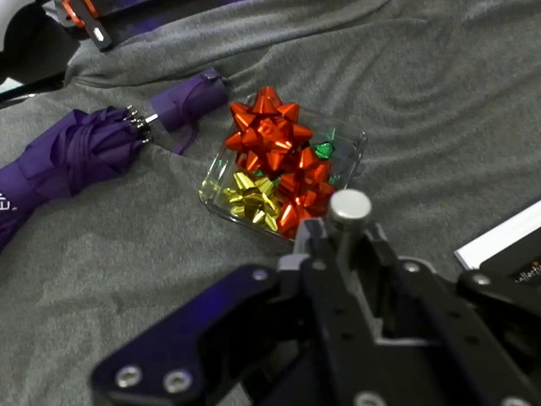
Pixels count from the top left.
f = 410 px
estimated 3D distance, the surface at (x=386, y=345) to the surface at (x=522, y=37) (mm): 462
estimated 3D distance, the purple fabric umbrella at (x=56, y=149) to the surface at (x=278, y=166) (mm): 218
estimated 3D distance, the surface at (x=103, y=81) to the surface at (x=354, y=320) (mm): 450
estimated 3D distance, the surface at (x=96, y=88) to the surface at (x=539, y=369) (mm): 475
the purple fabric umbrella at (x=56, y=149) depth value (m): 0.384
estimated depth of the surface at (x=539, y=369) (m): 0.107
